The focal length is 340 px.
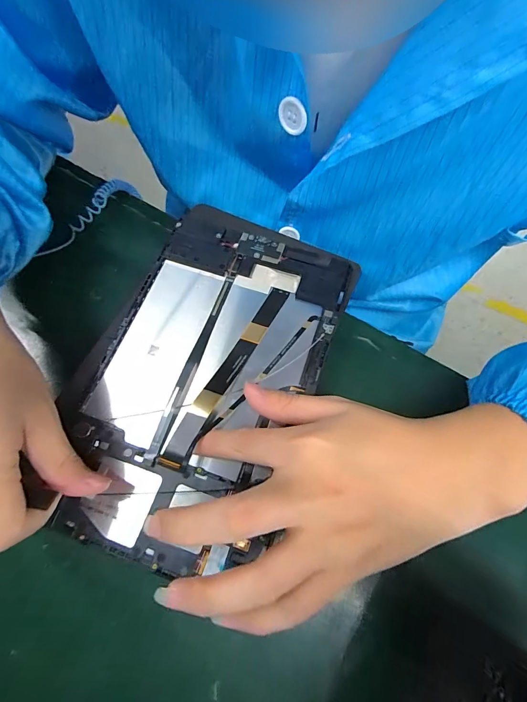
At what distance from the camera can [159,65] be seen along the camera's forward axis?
8.67 inches

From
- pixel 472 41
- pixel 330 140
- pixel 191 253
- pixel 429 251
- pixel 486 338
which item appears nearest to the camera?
pixel 472 41

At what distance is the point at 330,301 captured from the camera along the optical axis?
0.837 feet

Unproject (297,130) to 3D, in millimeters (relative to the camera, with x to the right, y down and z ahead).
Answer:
(20, -134, 206)

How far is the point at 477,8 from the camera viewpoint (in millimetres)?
132

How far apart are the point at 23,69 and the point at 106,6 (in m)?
0.074

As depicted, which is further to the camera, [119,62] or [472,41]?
[119,62]

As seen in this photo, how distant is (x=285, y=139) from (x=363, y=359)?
0.535 ft

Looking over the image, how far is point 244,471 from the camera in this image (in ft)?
0.699

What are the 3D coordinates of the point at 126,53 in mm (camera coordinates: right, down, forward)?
(-86, -188, 213)

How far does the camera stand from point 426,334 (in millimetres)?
421

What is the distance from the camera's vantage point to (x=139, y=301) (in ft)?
0.843

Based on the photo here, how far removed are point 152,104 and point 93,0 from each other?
0.056 metres

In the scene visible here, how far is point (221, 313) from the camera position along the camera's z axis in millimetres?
257

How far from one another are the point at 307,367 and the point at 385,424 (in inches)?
2.75

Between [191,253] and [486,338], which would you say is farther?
[486,338]

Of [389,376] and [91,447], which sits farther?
[389,376]

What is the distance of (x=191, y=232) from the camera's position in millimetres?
279

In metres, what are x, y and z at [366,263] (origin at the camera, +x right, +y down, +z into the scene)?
(0.084, -0.072, 0.275)

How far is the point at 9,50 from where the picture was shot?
21.3cm

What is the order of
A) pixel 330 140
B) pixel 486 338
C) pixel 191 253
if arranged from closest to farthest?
pixel 330 140 < pixel 191 253 < pixel 486 338
